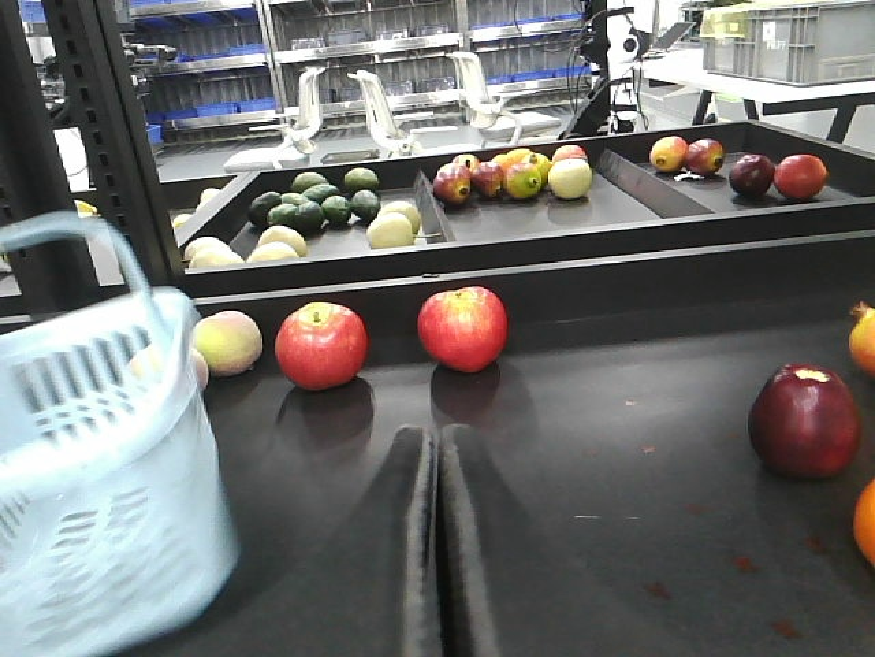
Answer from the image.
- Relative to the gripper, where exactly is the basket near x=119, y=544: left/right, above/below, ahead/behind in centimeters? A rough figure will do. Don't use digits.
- Left eighteen centimetres, down twenty centimetres and forward twenty-two centimetres.
